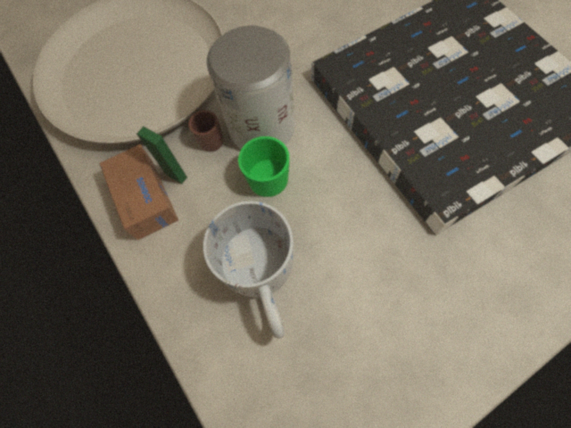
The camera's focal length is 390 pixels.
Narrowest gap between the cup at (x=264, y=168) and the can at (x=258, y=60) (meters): 0.004
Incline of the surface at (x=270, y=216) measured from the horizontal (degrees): 89
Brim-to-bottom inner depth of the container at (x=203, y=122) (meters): 0.034
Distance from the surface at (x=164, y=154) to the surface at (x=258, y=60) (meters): 0.121
